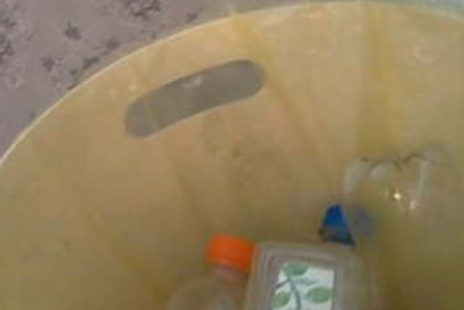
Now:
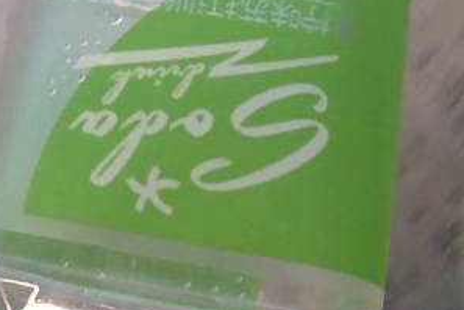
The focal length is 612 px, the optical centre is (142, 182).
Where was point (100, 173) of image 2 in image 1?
out of view
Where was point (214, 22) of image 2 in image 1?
out of view
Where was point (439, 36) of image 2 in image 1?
[50, 45]
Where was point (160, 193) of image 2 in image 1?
out of view
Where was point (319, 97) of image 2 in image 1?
out of view
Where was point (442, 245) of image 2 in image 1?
hidden
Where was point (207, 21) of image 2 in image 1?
out of view
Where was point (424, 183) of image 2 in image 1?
hidden
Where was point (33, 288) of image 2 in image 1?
out of view
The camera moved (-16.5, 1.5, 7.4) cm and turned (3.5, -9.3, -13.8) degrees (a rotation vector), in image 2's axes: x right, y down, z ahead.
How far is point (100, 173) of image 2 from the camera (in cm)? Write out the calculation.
Same point in image 1: out of view, so can't triangulate
Depth ≈ 7.0 cm
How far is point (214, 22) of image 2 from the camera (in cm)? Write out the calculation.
Same point in image 1: out of view, so can't triangulate
Depth ≈ 7.3 cm
